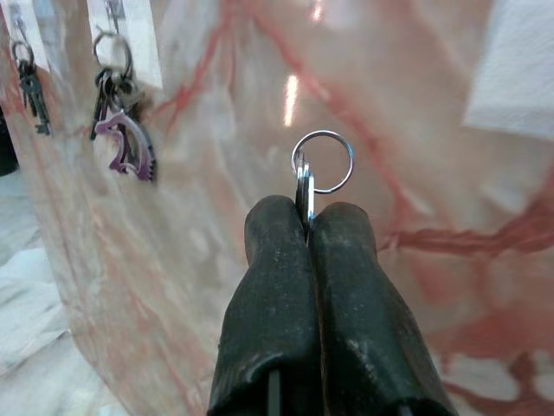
Depth of pixel (61, 65) from the viewer in millimeters? Number only. -> 312
What is the Euclidean distance between pixel (505, 221) and pixel (61, 65) in millimeters? Number only. -> 358
How far away does pixel (505, 221) sit from the point where this was shot in millimeters? Number only. -> 118
